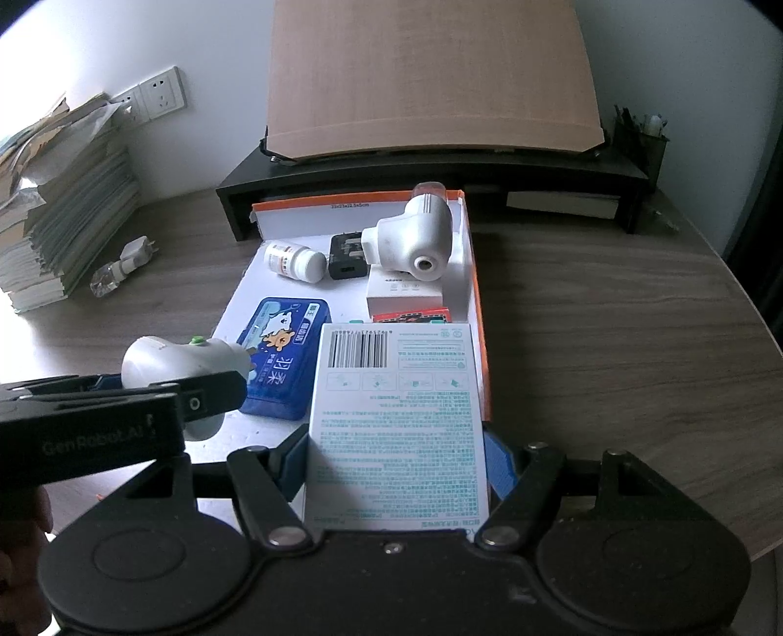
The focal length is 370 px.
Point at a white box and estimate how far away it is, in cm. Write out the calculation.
Pixel: (390, 290)
Edges: (366, 290), (442, 286)
Size in the image = √((442 - 366)² + (290 - 286)²) = 76 px
Real size ≈ 5.7 cm
Depth = focal length × real size / size in the image = 370 × 5.7 / 76 = 27.8 cm
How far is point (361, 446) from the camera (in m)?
0.122
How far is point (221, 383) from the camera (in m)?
0.141
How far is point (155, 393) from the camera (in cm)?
10.1
